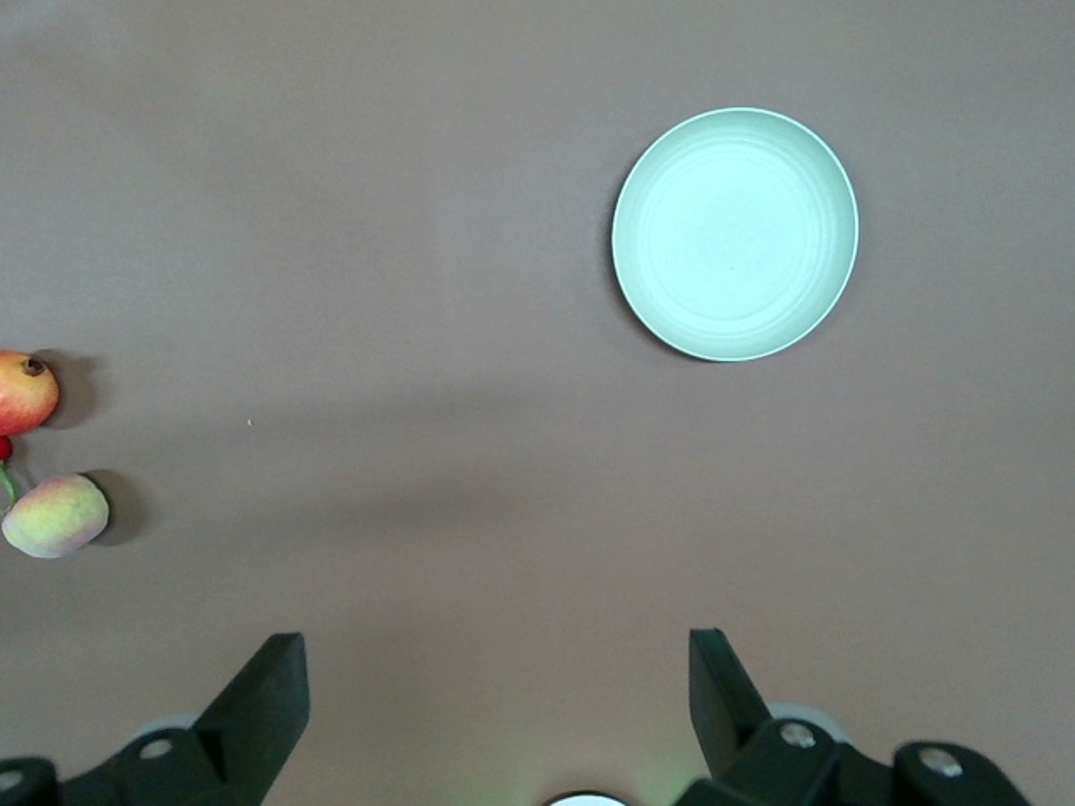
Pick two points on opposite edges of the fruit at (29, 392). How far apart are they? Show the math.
Real size ~ 7.1 cm
Edges: (29, 355), (29, 429)
Size in pixels = 429 - 355 = 74 px
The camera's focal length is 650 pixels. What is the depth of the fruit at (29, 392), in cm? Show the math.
Distance = focal length * real size / size in pixels = 650 * 7.1 / 74 = 62.4 cm
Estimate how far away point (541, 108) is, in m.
0.597
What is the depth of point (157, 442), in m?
0.652
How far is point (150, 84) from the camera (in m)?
0.595
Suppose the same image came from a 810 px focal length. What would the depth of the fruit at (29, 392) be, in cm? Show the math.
Distance = focal length * real size / size in pixels = 810 * 7.1 / 74 = 77.7 cm
